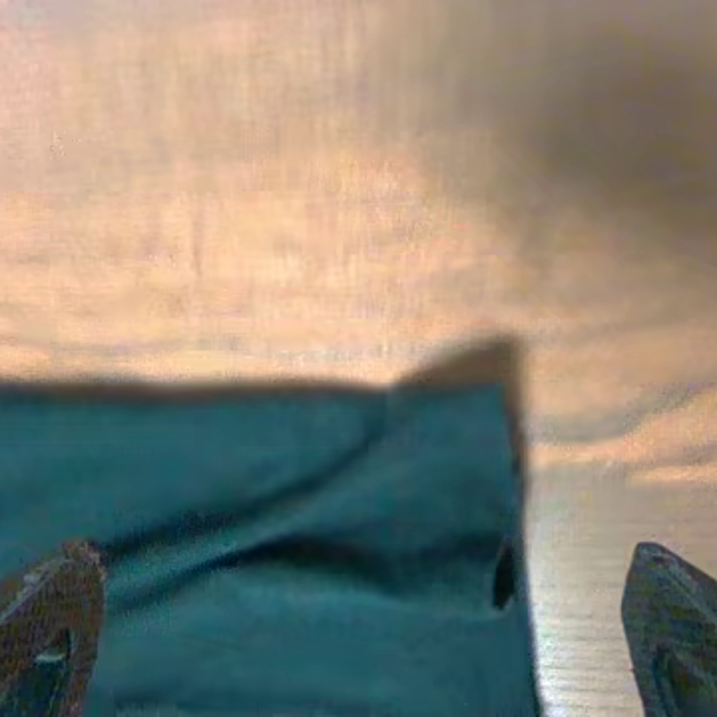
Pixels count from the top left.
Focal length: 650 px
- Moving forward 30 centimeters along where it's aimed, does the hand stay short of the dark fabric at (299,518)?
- No.
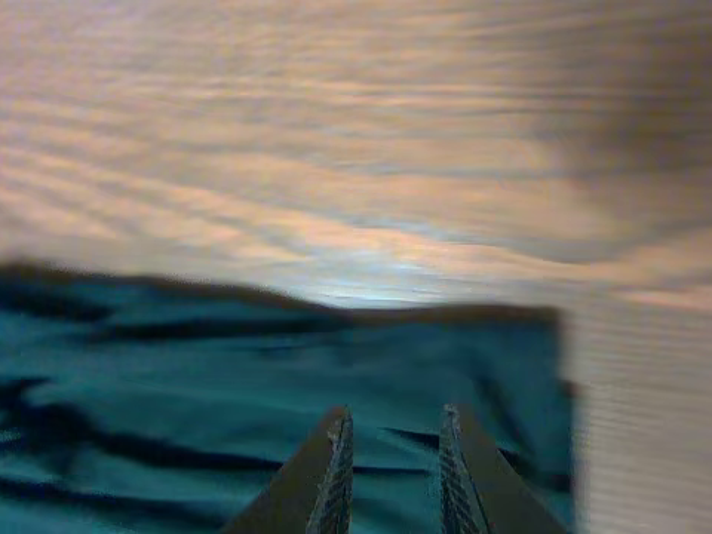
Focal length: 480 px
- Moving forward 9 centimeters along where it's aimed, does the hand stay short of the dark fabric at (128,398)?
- Yes.
